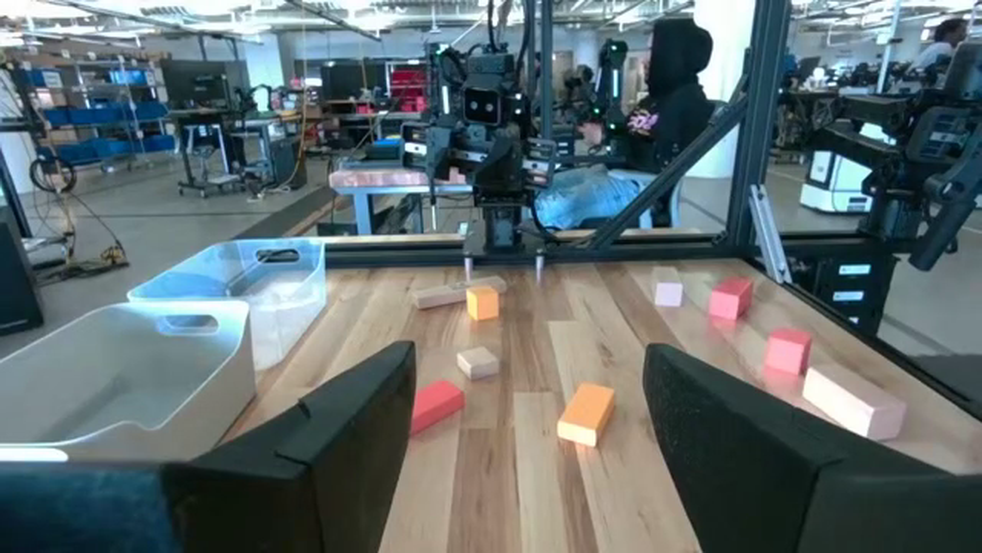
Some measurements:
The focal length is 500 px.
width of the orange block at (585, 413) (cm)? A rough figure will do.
around 3 centimetres
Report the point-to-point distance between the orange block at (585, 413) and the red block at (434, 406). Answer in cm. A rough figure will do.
around 12 centimetres
